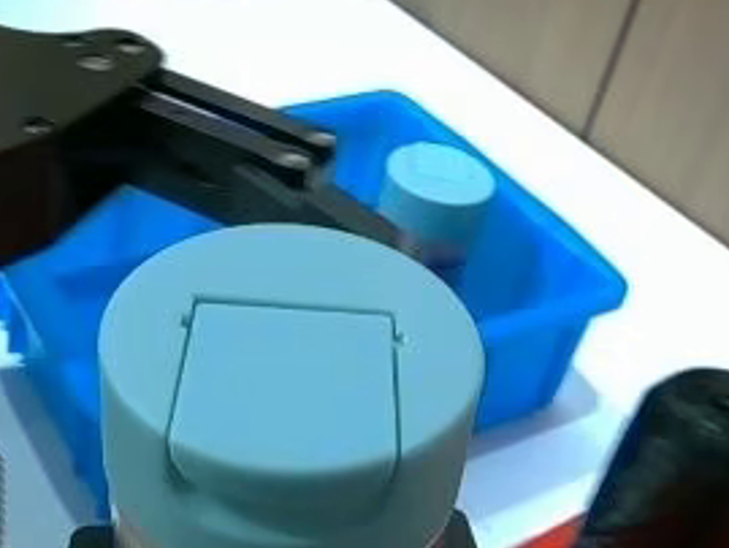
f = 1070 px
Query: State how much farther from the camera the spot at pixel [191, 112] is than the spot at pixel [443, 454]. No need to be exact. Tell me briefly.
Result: 7 cm, approximately.
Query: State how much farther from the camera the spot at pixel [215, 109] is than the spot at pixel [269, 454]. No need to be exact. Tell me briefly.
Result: 8 cm, approximately.
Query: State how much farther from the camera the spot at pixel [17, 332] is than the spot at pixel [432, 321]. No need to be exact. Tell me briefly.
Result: 31 cm, approximately.
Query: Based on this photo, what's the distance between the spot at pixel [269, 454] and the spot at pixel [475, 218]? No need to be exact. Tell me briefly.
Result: Best guess: 37 cm.
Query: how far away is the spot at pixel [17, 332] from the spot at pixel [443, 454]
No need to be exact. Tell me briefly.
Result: Roughly 35 cm.
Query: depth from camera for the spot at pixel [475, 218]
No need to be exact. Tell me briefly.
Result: Depth: 47 cm.
